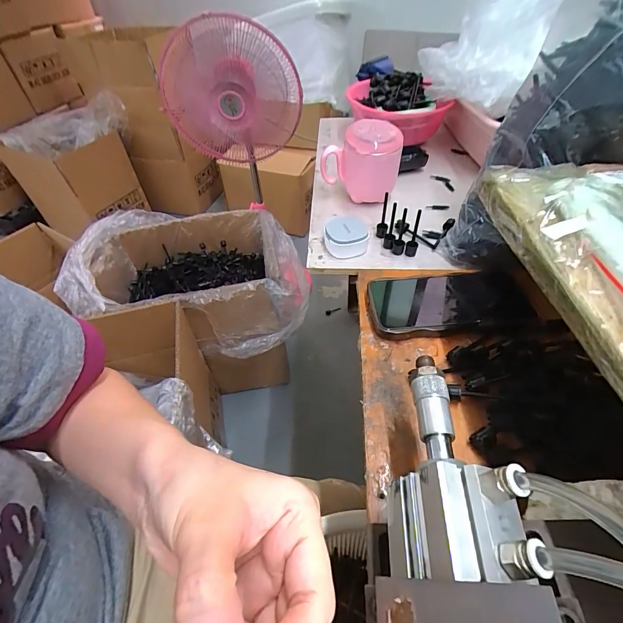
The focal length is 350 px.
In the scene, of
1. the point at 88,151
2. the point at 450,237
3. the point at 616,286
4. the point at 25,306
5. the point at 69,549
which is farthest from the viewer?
the point at 88,151

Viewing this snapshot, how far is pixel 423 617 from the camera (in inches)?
5.71

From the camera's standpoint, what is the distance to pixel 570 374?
298 millimetres

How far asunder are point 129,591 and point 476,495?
0.323 m

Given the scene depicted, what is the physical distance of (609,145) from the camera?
0.301 metres

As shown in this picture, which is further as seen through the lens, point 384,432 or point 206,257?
point 206,257

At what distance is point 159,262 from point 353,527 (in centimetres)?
95.5

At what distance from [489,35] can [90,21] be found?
7.817 feet

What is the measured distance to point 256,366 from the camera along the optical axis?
3.259 ft

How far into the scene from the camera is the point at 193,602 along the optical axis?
105mm

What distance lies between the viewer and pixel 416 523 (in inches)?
7.44

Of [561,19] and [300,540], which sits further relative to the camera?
[561,19]

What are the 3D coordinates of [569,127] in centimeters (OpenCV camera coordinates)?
(22.2, -15.8, 30.2)

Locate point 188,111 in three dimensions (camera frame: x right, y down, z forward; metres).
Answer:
(-0.325, -0.530, 0.928)

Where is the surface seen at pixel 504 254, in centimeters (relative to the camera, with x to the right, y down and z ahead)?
(21.6, -6.3, 39.3)

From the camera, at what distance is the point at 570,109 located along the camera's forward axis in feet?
0.971

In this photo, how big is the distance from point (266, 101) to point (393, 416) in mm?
987

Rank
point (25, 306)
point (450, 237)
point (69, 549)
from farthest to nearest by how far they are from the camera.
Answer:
point (450, 237) > point (69, 549) > point (25, 306)

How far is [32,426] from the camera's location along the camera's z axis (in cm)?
23.3

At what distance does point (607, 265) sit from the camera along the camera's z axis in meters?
0.199

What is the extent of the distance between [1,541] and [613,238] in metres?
0.393

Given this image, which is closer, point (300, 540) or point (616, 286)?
point (300, 540)

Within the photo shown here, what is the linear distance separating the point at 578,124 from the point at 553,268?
6.88 inches
